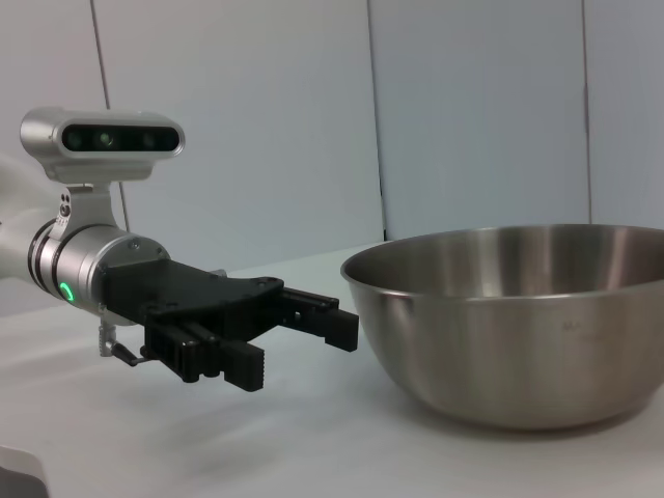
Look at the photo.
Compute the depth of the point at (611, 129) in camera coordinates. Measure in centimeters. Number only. 65
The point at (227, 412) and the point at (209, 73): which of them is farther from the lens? point at (209, 73)
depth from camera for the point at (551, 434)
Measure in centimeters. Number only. 35
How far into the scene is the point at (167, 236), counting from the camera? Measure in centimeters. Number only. 86
